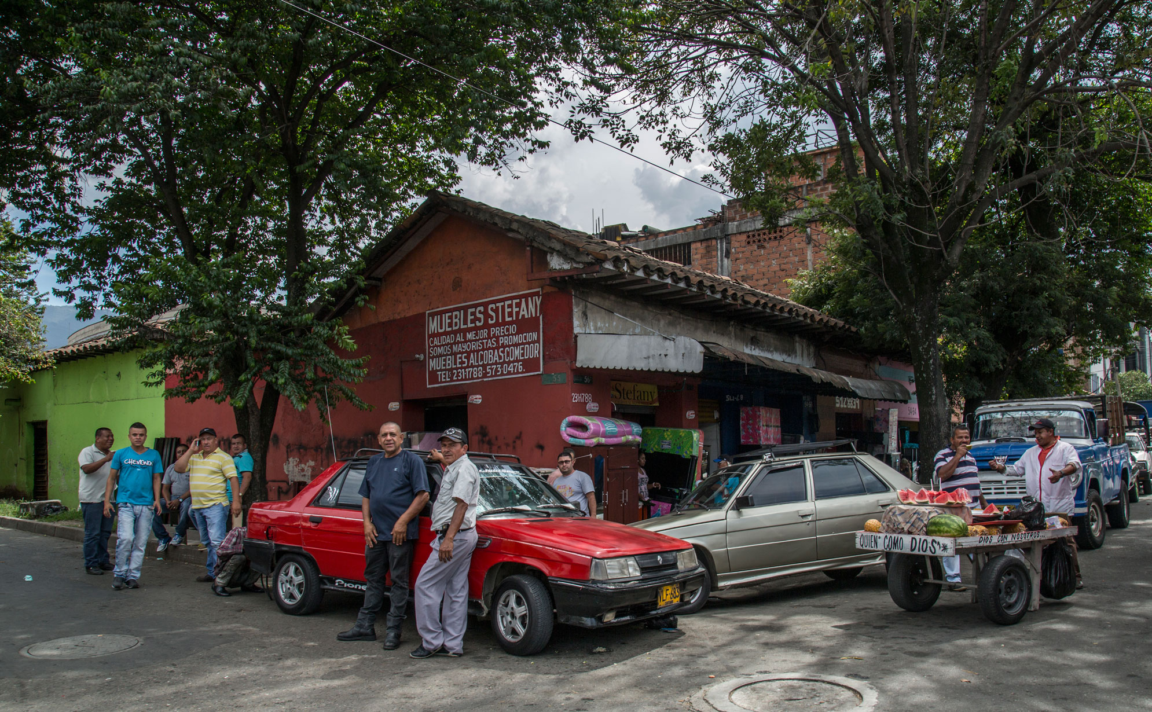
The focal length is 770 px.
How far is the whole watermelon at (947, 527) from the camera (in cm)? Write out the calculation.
Edge pixels: (926, 524), (968, 527)
Actual size ≈ 32.7 cm
Apparent size = √((968 − 926)² + (527 − 524)²) = 42 px
Depth = focal length × actual size ÷ apparent size = 770 × 32.7 ÷ 42 = 599.5 cm
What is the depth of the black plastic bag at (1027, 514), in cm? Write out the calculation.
Edge pixels: (1015, 507), (1045, 528)
Actual size ≈ 31.8 cm
Apparent size = √((1045 − 1015)² + (528 − 507)²) = 37 px
Depth = focal length × actual size ÷ apparent size = 770 × 31.8 ÷ 37 = 661.8 cm
